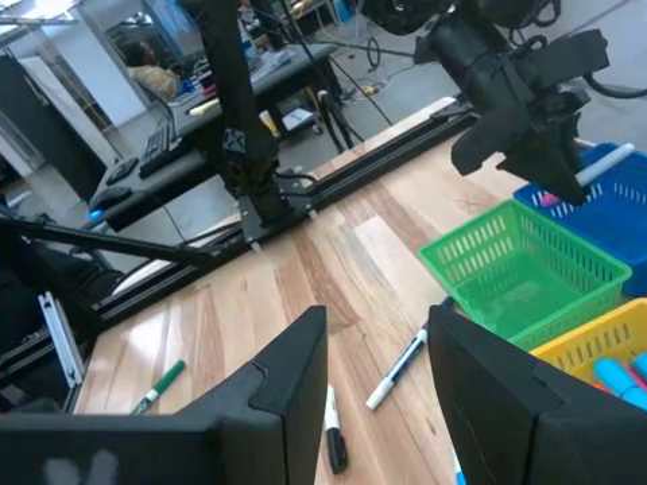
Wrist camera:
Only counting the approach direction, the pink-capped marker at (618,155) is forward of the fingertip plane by 288 mm.
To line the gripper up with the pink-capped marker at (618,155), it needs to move 236 mm to the right.
